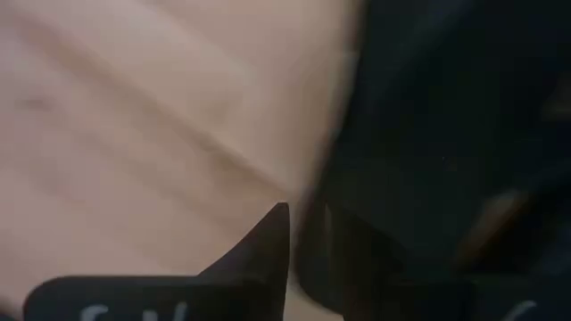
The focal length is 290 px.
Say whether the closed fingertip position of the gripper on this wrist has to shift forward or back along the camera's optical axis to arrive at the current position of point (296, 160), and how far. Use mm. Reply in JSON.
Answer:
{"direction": "forward", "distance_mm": 60}

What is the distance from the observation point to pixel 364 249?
0.238ft

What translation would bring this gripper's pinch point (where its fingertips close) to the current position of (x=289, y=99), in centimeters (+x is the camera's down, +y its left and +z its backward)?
(-5.4, 0.7, -5.2)

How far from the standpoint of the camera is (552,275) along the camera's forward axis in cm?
15.0

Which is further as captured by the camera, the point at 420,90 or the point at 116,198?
the point at 116,198

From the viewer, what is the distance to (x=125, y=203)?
0.19 meters

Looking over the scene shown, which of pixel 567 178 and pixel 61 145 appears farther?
pixel 61 145

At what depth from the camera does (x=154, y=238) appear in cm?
19.4

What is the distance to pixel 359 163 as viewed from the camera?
0.17 metres

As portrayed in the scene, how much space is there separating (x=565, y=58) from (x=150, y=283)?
195 mm

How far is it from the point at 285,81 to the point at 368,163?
0.07 metres

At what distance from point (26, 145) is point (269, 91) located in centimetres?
16.4

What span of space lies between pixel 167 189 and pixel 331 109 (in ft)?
0.37

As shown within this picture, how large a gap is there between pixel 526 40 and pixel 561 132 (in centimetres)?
5.0

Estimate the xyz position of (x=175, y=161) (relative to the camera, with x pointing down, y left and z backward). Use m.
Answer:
(-0.001, 0.067, -0.178)

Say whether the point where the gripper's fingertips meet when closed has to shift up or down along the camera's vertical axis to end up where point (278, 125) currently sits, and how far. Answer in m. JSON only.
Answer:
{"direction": "up", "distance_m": 0.040}

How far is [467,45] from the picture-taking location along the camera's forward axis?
0.472 feet

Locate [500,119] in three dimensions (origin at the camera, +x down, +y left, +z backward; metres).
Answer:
(-0.023, -0.113, -0.149)

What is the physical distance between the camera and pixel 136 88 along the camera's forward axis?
0.554 feet

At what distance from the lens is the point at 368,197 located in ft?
0.56

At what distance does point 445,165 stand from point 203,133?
0.14 metres

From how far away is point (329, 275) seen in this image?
186mm

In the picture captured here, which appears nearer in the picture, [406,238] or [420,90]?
[420,90]

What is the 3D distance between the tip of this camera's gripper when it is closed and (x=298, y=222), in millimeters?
73

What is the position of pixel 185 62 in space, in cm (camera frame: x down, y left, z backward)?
(-5.6, 5.5, -16.2)
